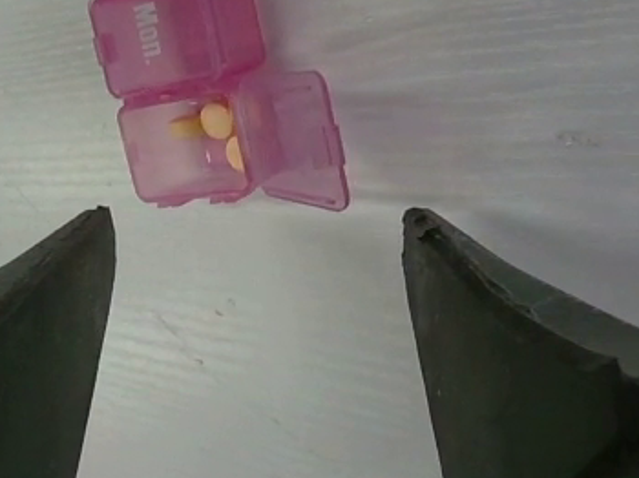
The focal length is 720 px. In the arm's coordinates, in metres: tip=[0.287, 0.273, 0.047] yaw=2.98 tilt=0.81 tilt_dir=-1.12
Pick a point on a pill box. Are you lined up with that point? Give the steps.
Pill box: pixel (289, 145)
Spot straight below the gripper: (334, 178)
Error right in the image ≈ -0.001 m
Error up in the image ≈ 0.013 m
Image right, in the arm's axes = (cos(yaw), sin(yaw)) = (cos(2.98), sin(2.98)) = (-0.987, 0.161)
Image up, in the arm's axes = (-sin(yaw), cos(yaw)) = (-0.161, -0.987)
Move = error right × image right + error up × image up = -0.001 × (-0.987, 0.161) + 0.013 × (-0.161, -0.987) = (-0.001, -0.013) m
Goal = tip + move = (0.287, 0.273) + (-0.001, -0.013) = (0.286, 0.260) m
Length of the move = √((-0.001)² + (-0.013)²) = 0.013 m
Lined up (within 0.02 m)? 0.013 < 0.02, so yes
